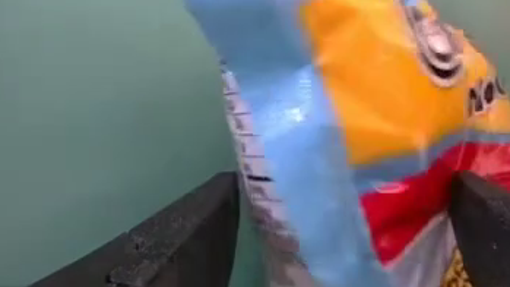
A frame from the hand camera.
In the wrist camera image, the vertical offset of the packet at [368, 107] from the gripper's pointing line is 2.6 cm up.
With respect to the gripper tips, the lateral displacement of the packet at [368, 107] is 0.2 cm right.
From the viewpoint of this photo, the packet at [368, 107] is 8.8 cm away.
